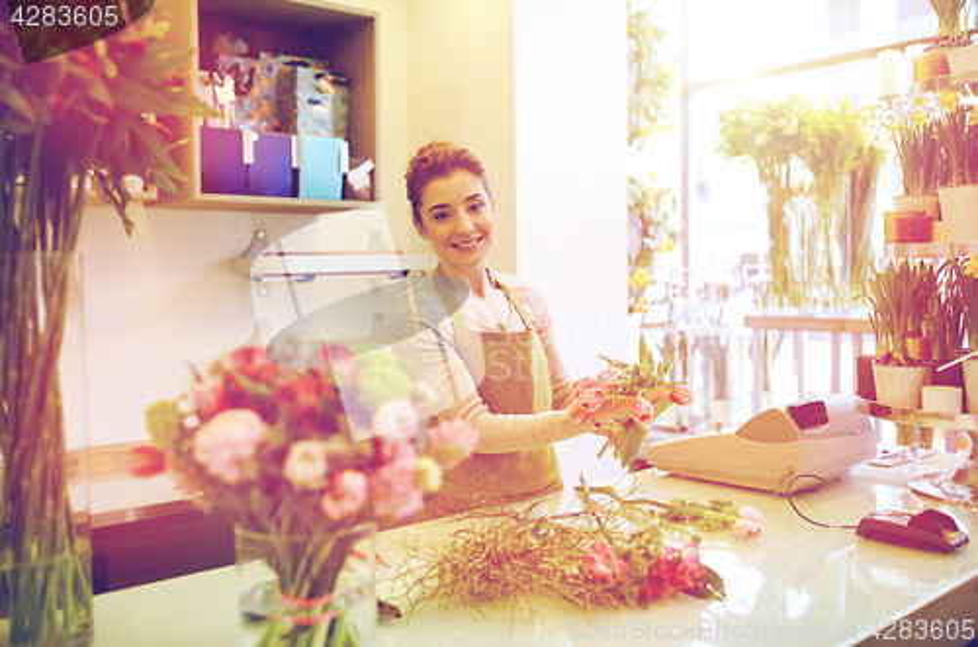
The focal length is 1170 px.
breadth of the flower bunch in hands:
0.2 m
true width of the blue gift box located at <222, 161>:
0.1 m
foreground pick, the flower bunch in hands vs the tall vase with flowers located at <777, 180>:
the flower bunch in hands
the tall vase with flowers located at <777, 180> end-to-end length:
0.7 m
Distance (the flower bunch in hands located at <628, 401>, the tall vase with flowers located at <777, 180>):
1.9 m
farther from camera (the smiling woman vs the blue gift box located at <222, 161>):
the blue gift box
